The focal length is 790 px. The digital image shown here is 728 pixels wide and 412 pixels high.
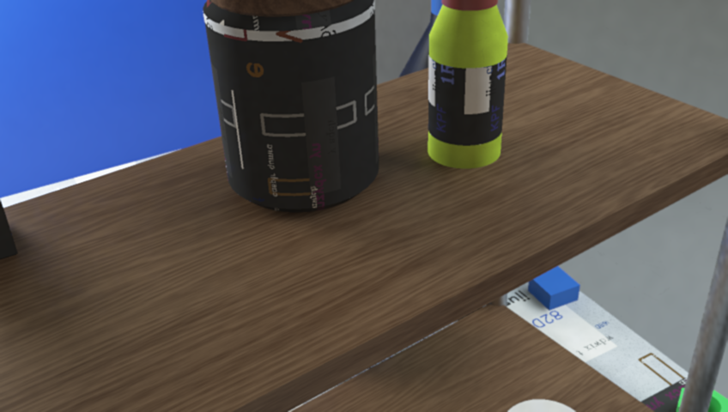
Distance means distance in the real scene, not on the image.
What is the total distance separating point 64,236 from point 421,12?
1530mm

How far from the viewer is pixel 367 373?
69.2 cm

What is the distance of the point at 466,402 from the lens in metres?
0.659

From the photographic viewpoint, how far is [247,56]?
0.375m

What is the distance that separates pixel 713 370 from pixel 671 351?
1.123 meters

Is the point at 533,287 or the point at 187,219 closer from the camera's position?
the point at 187,219

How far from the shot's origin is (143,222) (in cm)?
42.1

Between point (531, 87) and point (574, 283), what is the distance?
0.973ft

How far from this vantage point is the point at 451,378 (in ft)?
2.244

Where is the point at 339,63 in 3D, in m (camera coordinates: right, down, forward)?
(-0.012, -0.068, 0.382)

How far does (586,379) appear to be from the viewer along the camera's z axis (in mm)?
677

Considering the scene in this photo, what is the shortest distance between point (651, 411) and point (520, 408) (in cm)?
11.1

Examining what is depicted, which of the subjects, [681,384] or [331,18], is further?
[681,384]

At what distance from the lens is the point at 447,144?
0.454 meters

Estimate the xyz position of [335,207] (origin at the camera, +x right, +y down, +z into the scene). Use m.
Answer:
(-0.016, 0.001, 0.428)

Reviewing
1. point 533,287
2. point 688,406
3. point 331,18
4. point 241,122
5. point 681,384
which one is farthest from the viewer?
point 533,287

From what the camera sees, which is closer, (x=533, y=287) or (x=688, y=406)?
(x=688, y=406)

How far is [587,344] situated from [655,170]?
0.326 metres

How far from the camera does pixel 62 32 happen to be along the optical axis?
94.4cm

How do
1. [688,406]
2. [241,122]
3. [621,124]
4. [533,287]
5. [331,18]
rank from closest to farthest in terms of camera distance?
[331,18] < [241,122] < [621,124] < [688,406] < [533,287]

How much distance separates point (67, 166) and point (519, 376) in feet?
2.134

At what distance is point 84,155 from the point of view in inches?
40.47

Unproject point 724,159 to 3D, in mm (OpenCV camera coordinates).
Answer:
(211, -27, 463)
